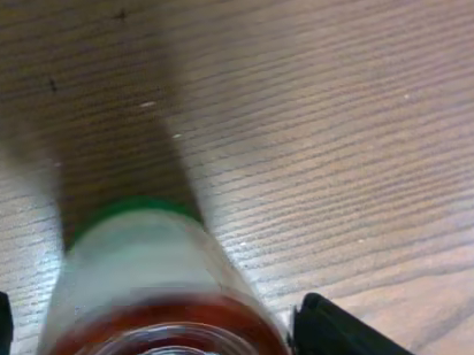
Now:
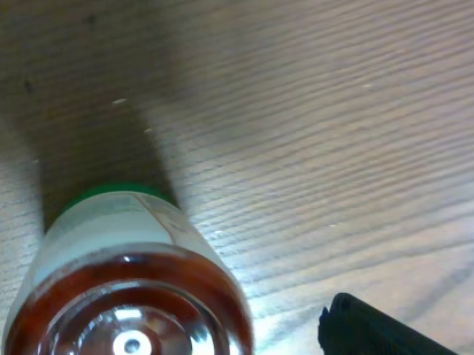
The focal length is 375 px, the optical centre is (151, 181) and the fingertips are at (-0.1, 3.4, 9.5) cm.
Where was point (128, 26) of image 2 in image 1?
[162, 24]
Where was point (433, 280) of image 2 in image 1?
[460, 300]
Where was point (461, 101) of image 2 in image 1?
out of view
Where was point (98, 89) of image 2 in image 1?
[127, 90]
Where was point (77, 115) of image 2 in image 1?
[104, 117]
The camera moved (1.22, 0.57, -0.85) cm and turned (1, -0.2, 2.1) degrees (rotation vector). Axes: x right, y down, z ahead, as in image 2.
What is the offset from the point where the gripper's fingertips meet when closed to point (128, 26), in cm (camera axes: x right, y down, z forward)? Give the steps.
In image 1: (162, 24)
Lens distortion: small
With the camera's turn undone = (162, 24) rotated by (-1, 0.2, -2.1) degrees = (158, 31)
Disparity in x = 158 − 128 = 30 px
Pixels from centre = 158 − 151 = 7 px
Depth = (focal length × move right − pixels from centre × move ahead) / disparity = (375 × 1.22 − 7 × (-0.85)) / 30 = (457.5 − (-5.95)) / 30 = 463.45 / 30 = 15.4 cm
Right of the camera = (x − centre x) × depth / focal length = (128 − 151) × 15.4 / 375 = -0.9 cm
Down from the camera = (y − centre y) × depth / focal length = (26 − 181) × 15.4 / 375 = -6.4 cm
Offset = (right, down, depth) − fingertips = (-0.9, -6.4, 15.4) − (-0.1, 3.4, 9.5) = (-0.8, -9.8, 5.9) cm
Between the fingers? no
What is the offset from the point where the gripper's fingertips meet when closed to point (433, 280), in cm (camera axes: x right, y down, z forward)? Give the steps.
In image 1: (460, 300)
Lens distortion: small
With the camera's turn undone = (460, 300) rotated by (-1, 0.2, -2.1) degrees = (468, 296)
Disparity in x = 468 − 433 = 35 px
Pixels from centre = 468 − 151 = 317 px
Depth = (focal length × move right − pixels from centre × move ahead) / disparity = (375 × 1.22 − 317 × (-0.85)) / 35 = (457.5 − (-269.45)) / 35 = 726.95 / 35 = 20.8 cm
Right of the camera ≈ 15.9 cm
Down from the camera ≈ 5.6 cm
Offset = (right, down, depth) − fingertips = (15.9, 5.6, 20.8) − (-0.1, 3.4, 9.5) = (16.0, 2.2, 11.3) cm
Between the fingers? no
